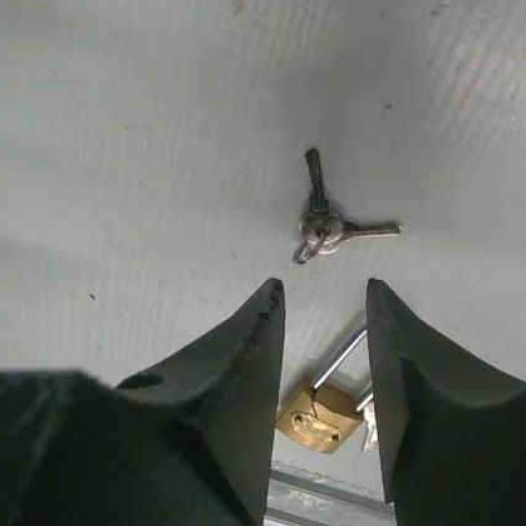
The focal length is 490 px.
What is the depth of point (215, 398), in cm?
6.4
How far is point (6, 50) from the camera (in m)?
0.16
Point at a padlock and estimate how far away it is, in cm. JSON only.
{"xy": [322, 414], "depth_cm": 20.3}
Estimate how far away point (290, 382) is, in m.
0.21
